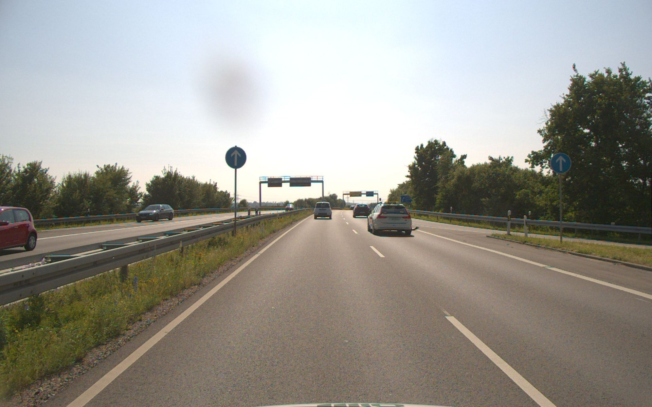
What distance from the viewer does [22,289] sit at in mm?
5828

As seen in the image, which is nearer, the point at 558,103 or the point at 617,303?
the point at 617,303

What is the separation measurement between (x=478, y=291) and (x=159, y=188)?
70.0 metres

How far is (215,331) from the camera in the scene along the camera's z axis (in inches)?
251

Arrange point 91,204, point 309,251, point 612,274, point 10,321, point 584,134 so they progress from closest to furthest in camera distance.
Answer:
point 10,321
point 612,274
point 309,251
point 584,134
point 91,204

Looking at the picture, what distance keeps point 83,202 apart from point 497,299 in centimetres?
5230

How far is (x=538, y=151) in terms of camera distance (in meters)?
35.4

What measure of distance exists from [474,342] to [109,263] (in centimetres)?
540

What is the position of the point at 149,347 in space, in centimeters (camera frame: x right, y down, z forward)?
(-189, 146, 568)

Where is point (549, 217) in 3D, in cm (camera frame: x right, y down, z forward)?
(1480, 115, 3723)

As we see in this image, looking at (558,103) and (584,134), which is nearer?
(584,134)

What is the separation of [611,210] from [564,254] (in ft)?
55.9

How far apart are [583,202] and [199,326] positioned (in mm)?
32298

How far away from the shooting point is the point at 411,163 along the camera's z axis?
229ft

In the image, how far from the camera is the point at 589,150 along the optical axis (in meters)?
33.2

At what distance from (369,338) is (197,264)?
5.84m

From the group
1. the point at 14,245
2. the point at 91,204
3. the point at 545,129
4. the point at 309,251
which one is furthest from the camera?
the point at 91,204

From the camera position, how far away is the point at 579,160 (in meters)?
34.7

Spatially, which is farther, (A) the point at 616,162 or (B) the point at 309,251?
(A) the point at 616,162

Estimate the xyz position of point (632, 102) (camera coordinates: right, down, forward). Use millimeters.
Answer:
(17714, -5468, 32236)

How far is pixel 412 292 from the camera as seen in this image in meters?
9.29

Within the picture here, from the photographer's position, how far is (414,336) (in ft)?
20.3

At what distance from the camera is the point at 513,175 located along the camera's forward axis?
1695 inches
